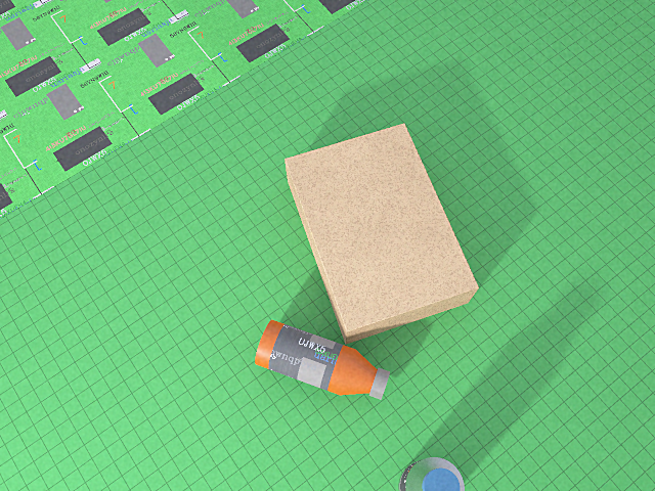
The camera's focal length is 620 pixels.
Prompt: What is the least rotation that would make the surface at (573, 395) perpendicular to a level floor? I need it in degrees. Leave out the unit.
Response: 90

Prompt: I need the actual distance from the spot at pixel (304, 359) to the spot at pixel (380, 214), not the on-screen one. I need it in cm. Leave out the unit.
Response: 18

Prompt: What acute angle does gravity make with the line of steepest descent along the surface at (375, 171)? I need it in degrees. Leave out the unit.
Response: 90

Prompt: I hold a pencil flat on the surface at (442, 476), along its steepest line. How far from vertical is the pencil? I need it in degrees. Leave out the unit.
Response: 90

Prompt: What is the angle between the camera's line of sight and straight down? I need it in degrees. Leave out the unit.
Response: 22

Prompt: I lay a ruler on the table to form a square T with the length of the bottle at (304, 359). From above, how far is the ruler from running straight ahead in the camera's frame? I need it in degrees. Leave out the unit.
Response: 20

